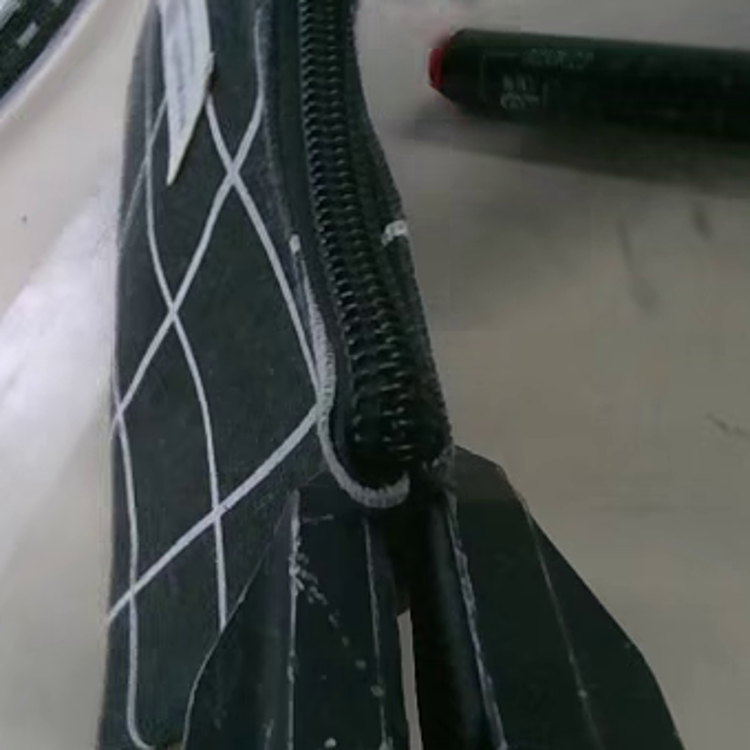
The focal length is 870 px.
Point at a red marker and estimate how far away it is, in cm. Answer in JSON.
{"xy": [673, 98], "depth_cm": 18.3}
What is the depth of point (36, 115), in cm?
33.1
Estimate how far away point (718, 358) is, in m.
0.157
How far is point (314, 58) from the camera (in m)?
0.099
